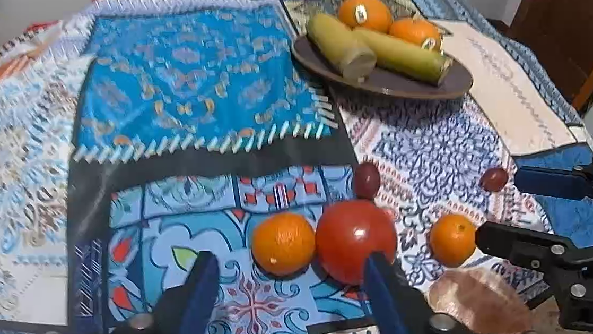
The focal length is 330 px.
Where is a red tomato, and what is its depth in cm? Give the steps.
Pixel: (352, 229)
Edge pixels: (319, 262), (387, 214)
Span in pixels = √((387 - 319)² + (262 - 214)²) = 83 px
True span ≈ 4.7 cm
Depth = focal length × true span / span in pixels = 330 × 4.7 / 83 = 18.7 cm
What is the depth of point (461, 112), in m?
0.29
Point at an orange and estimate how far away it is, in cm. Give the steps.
Pixel: (285, 239)
Edge pixels: (253, 256), (313, 231)
Span in pixels = √((313 - 253)² + (256 - 231)²) = 65 px
True span ≈ 3.6 cm
Depth = focal length × true span / span in pixels = 330 × 3.6 / 65 = 18.3 cm
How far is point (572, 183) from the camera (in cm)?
14.9
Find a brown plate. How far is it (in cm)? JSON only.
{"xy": [397, 83], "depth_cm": 30.4}
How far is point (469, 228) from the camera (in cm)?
19.3
